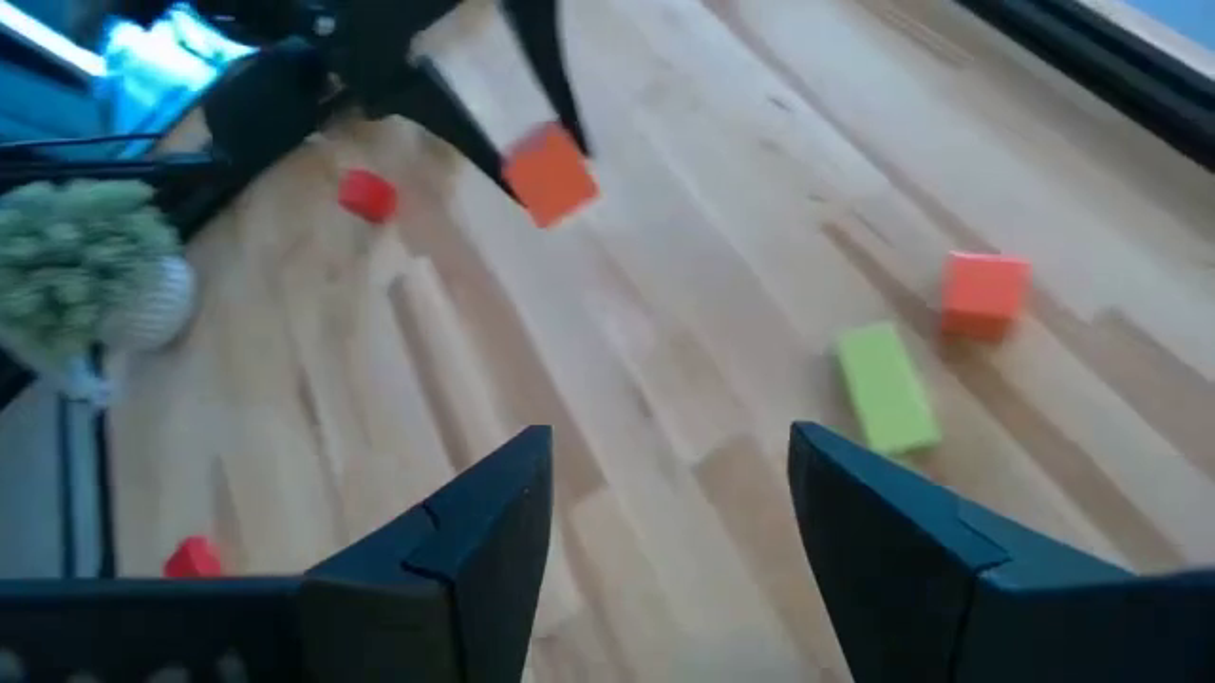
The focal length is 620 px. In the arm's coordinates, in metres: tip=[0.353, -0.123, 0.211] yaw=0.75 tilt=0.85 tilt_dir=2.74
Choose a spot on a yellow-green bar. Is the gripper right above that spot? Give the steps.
Yellow-green bar: at (893, 406)
Where the gripper would land: (838, 544)
Error right in the picture: about 0.034 m
Error up in the picture: about 0.059 m
Picture right, in the arm's axes = (cos(yaw), sin(yaw)) = (cos(0.75), sin(0.75)) = (0.732, 0.682)
Picture up, in the arm's axes = (-sin(yaw), cos(yaw)) = (-0.682, 0.732)
Move = error right * picture right + error up * picture up = 0.034 * (0.732, 0.682) + 0.059 * (-0.682, 0.732) = (-0.015, 0.066) m
New position = tip + move = (0.353, -0.123) + (-0.015, 0.066) = (0.338, -0.057) m
Distance to move = sqrt((-0.015)^2 + 0.066^2) = 0.068 m
Lined up (within 0.02 m)? 0.068 >= 0.02, so no
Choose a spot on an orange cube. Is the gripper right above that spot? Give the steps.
Orange cube: at (545, 173)
Where the gripper would land: (838, 544)
Error right in the picture: about -0.091 m
Error up in the picture: about 0.153 m
Picture right, in the arm's axes = (cos(yaw), sin(yaw)) = (cos(0.75), sin(0.75)) = (0.732, 0.682)
Picture up, in the arm's axes = (-sin(yaw), cos(yaw)) = (-0.682, 0.732)
Move = error right * picture right + error up * picture up = -0.091 * (0.732, 0.682) + 0.153 * (-0.682, 0.732) = (-0.171, 0.050) m
New position = tip + move = (0.353, -0.123) + (-0.171, 0.050) = (0.182, -0.073) m
Distance to move = sqrt((-0.171)^2 + 0.050^2) = 0.178 m
Lined up (within 0.02 m)? 0.178 >= 0.02, so no
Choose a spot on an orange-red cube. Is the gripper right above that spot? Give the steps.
Orange-red cube: at (365, 192)
Where the gripper would land: (838, 544)
Error right in the picture: about -0.311 m
Error up in the picture: about 0.266 m
Picture right, in the arm's axes = (cos(yaw), sin(yaw)) = (cos(0.75), sin(0.75)) = (0.732, 0.682)
Picture up, in the arm's axes = (-sin(yaw), cos(yaw)) = (-0.682, 0.732)
Move = error right * picture right + error up * picture up = -0.311 * (0.732, 0.682) + 0.266 * (-0.682, 0.732) = (-0.409, -0.017) m
New position = tip + move = (0.353, -0.123) + (-0.409, -0.017) = (-0.056, -0.140) m
Distance to move = sqrt((-0.409)^2 + (-0.017)^2) = 0.409 m
Lined up (within 0.02 m)? 0.409 >= 0.02, so no
